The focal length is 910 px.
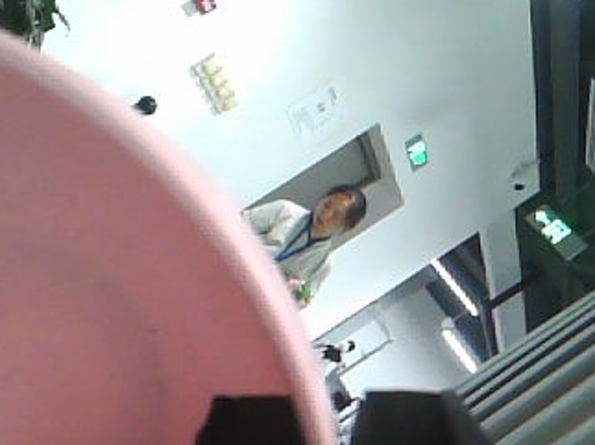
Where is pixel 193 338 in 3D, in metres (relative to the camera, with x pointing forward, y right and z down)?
(0.145, -0.017, 0.019)

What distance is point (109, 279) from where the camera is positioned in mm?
150

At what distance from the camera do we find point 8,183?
0.451 ft

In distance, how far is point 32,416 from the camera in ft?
0.525

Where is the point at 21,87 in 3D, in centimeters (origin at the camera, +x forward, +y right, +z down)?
(11.5, -3.5, -1.7)

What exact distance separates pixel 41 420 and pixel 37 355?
0.038ft

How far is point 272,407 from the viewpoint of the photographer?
0.350ft

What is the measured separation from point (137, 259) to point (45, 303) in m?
0.023

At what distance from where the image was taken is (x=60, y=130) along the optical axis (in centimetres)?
12.3

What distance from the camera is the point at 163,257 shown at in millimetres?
138

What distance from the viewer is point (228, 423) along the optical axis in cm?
10.5

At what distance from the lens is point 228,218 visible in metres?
0.102

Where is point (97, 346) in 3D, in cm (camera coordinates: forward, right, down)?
(15.6, -3.4, 2.1)

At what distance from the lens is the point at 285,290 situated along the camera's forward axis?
10.1 centimetres

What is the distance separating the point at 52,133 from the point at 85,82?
0.025 meters

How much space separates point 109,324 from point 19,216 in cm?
2.4
